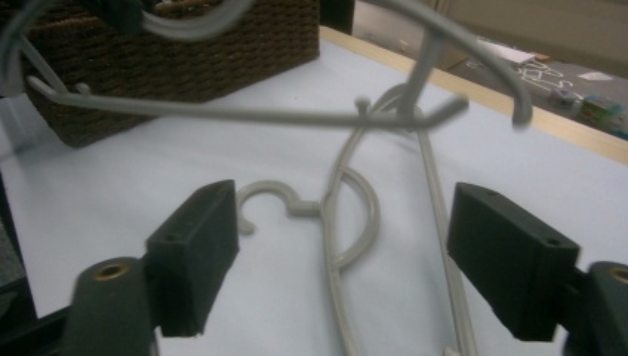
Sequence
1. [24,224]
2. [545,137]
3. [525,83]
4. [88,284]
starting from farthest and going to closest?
[525,83]
[545,137]
[24,224]
[88,284]

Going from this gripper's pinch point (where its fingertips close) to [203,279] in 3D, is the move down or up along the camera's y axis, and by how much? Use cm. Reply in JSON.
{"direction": "down", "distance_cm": 1.7}

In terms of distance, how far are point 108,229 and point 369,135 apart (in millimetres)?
281

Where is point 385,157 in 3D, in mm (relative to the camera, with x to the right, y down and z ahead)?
(78, -22, 350)

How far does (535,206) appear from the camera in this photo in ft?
0.986

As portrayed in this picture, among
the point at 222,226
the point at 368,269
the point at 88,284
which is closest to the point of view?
the point at 88,284

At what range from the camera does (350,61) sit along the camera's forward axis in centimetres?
52.7

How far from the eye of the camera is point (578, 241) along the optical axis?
0.893 ft

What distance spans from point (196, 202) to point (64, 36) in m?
0.329

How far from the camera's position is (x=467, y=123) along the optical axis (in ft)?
1.311

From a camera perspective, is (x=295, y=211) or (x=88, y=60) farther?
(x=88, y=60)

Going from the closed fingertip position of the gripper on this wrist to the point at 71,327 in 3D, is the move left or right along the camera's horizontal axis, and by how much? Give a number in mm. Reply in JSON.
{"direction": "left", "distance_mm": 47}

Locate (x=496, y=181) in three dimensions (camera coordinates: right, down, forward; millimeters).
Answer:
(186, 4, 324)

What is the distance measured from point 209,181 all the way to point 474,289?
0.252m

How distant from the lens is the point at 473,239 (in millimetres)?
88

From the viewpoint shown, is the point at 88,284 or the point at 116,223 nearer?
the point at 88,284

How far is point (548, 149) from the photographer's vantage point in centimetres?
36.3

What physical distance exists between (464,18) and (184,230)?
188.4 centimetres

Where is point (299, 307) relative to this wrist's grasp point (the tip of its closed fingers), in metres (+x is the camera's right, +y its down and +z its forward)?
(-0.018, 0.086, 0.117)

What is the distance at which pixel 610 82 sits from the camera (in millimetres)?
1861

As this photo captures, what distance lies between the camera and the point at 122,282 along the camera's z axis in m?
0.061

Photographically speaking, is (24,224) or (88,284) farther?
(24,224)

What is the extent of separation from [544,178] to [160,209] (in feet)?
1.246

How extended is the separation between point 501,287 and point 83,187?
36.0cm

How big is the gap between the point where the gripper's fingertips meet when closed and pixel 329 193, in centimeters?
18.7

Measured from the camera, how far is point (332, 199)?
29.6 cm

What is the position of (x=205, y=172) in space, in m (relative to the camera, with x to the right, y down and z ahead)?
(-0.111, -0.005, 0.331)
